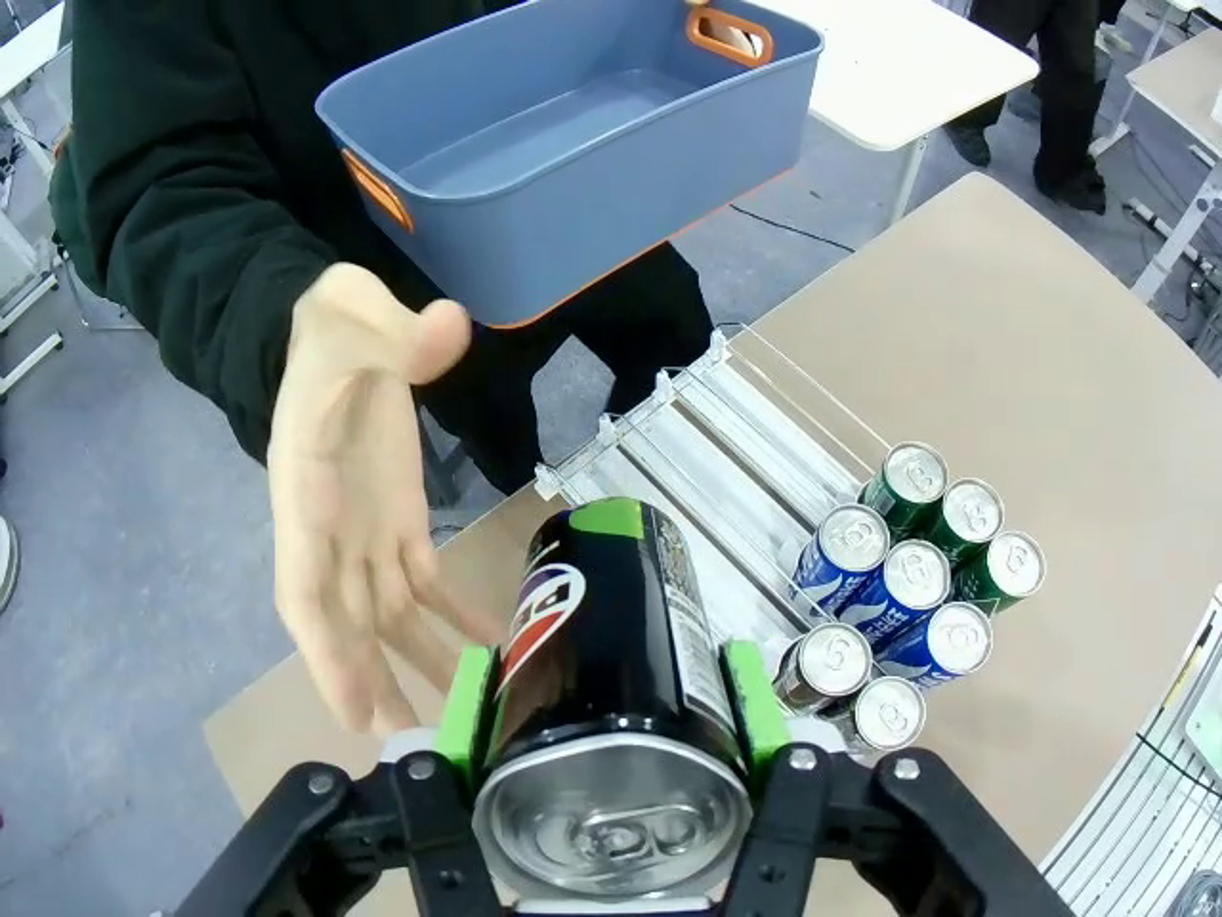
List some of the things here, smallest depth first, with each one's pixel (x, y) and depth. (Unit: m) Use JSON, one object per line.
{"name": "blue soda can", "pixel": [953, 642], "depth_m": 0.421}
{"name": "green soda can", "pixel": [1012, 568], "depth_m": 0.442}
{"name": "blue soda can", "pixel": [913, 579], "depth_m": 0.445}
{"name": "blue soda can", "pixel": [850, 543], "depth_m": 0.462}
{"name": "green soda can", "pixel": [970, 512], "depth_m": 0.464}
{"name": "green soda can", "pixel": [911, 478], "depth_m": 0.481}
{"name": "white wire rack", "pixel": [747, 453], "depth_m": 0.645}
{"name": "white table", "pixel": [976, 327], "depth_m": 0.708}
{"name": "white table", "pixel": [890, 73], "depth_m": 0.959}

